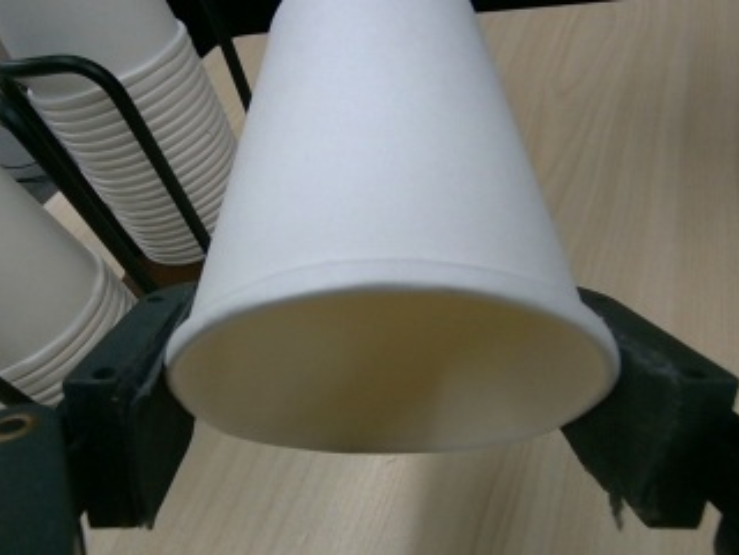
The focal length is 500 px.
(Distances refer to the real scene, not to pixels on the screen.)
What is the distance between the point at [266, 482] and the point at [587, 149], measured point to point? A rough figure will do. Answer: 23 centimeters or so.
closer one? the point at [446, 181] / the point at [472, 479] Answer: The point at [446, 181], it seems.
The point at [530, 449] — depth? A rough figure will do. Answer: It's roughly 18 centimeters from the lens.
